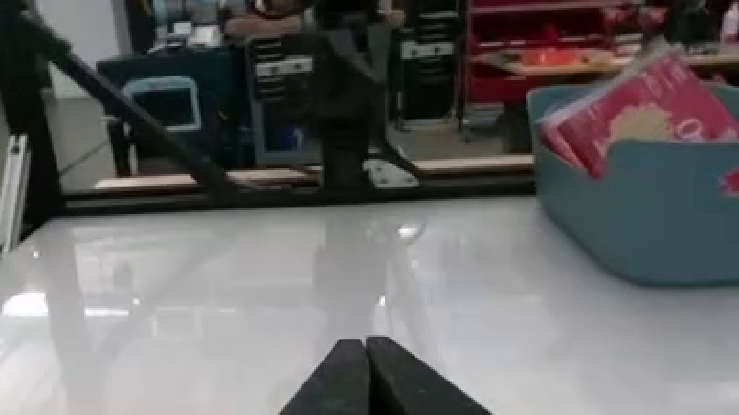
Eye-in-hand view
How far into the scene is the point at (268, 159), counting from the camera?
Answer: 2877 mm
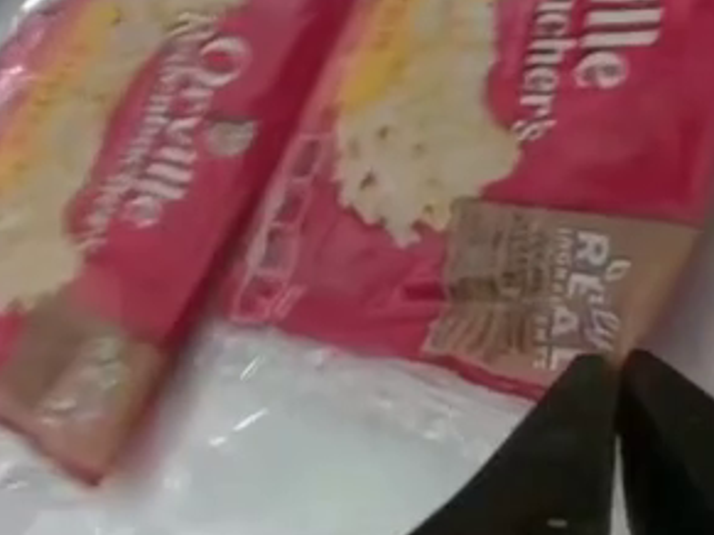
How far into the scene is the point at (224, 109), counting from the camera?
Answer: 173 mm
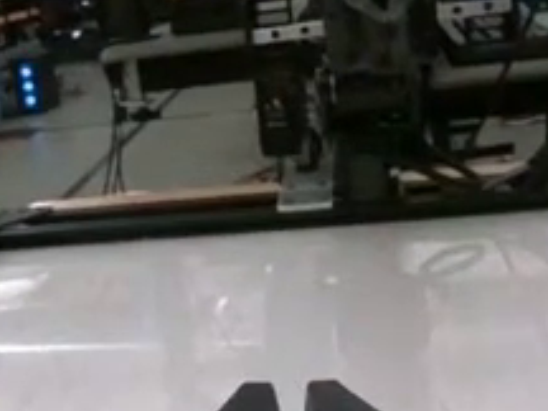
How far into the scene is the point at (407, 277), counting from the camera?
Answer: 613 mm
